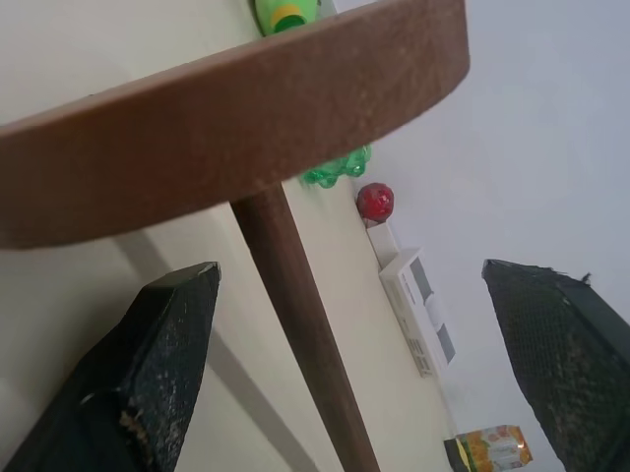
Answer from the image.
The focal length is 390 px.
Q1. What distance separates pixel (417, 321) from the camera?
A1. About 55.5 cm.

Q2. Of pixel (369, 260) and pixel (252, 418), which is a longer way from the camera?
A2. Pixel (369, 260).

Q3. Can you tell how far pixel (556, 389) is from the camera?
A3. About 7.0 cm.

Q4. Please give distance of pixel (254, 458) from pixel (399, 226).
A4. About 57.8 cm.

